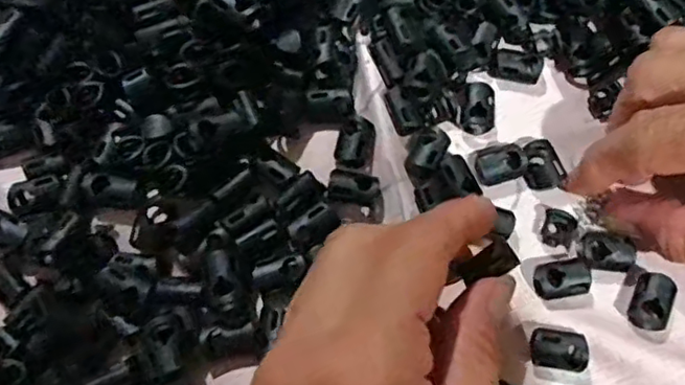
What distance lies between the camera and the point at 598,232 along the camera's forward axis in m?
0.251

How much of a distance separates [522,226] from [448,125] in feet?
0.169

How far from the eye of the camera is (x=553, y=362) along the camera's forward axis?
0.769 feet

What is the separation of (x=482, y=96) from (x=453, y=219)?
85mm

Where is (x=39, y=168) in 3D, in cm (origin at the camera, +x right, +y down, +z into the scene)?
(-11.9, -1.0, 26.2)

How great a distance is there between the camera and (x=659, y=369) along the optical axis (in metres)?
0.234

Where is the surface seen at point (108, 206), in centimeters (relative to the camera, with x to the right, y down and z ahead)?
(-9.0, 0.5, 25.6)

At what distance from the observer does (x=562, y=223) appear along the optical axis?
252mm

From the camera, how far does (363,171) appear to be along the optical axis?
26.4 cm

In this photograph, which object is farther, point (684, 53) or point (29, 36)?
point (29, 36)

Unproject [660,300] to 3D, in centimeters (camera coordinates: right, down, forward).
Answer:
(11.8, 4.0, 23.5)

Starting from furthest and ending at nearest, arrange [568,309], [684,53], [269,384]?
[568,309] > [684,53] > [269,384]

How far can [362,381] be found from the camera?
0.161 meters

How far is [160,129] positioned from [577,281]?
172 millimetres

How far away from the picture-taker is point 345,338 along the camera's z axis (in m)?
0.167

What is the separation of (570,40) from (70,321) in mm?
230

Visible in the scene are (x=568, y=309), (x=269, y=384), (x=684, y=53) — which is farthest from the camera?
(x=568, y=309)

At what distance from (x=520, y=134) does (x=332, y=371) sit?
0.145 meters

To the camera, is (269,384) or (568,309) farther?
(568,309)

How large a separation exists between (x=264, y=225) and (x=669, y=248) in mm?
152

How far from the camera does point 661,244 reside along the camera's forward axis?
231mm

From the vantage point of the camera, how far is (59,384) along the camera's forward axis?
0.791 ft
